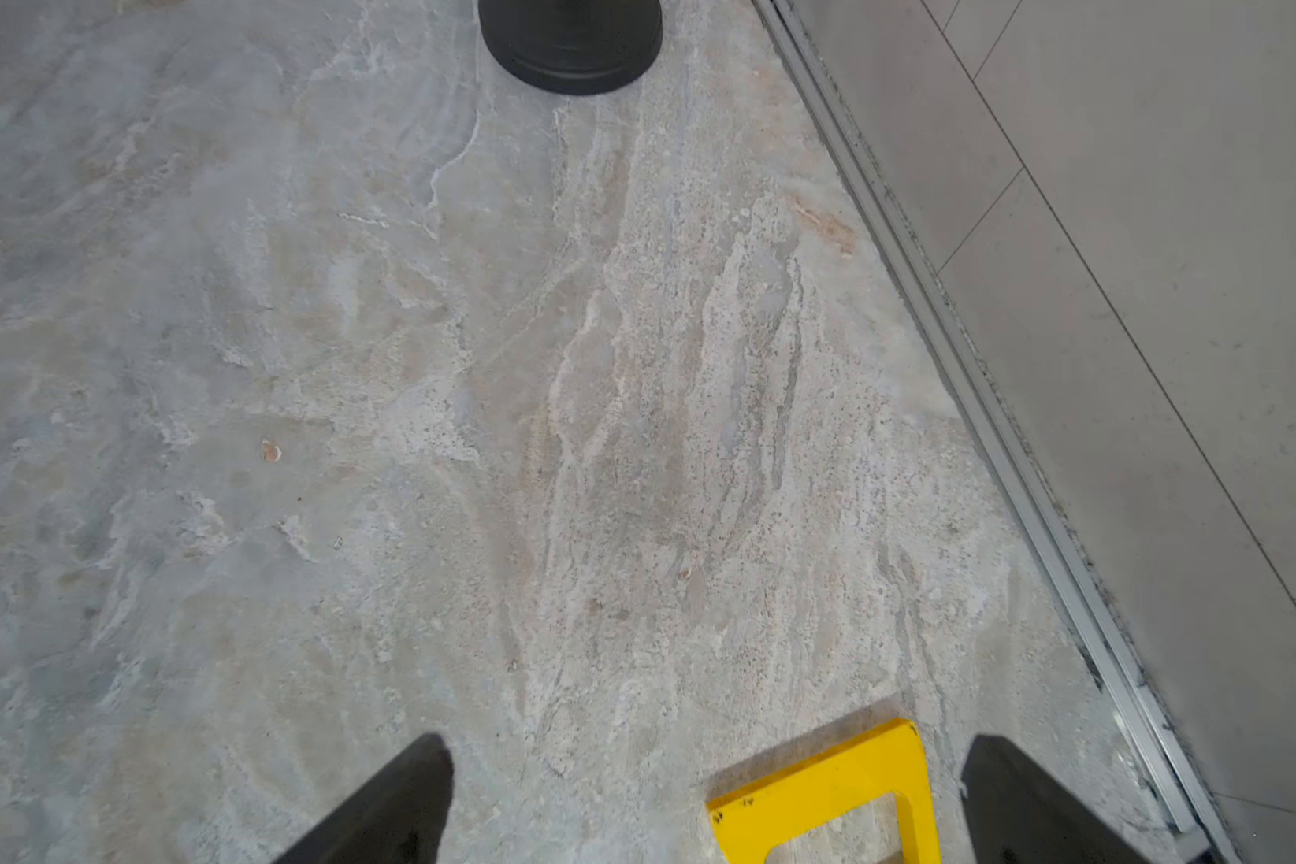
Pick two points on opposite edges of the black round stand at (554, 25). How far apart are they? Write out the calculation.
True size ≈ 11.4 cm
Edge pixels: (480, 25), (662, 25)
Size in pixels = 662 − 480 = 182 px
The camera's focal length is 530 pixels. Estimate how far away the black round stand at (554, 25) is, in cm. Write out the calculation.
Depth = focal length × true size / size in pixels = 530 × 11.4 / 182 = 33.2 cm
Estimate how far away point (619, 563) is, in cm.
25.5
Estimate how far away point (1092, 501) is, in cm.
31.5
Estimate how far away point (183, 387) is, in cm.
25.5
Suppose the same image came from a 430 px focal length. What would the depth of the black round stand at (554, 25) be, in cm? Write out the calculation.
Depth = focal length × true size / size in pixels = 430 × 11.4 / 182 = 26.9 cm
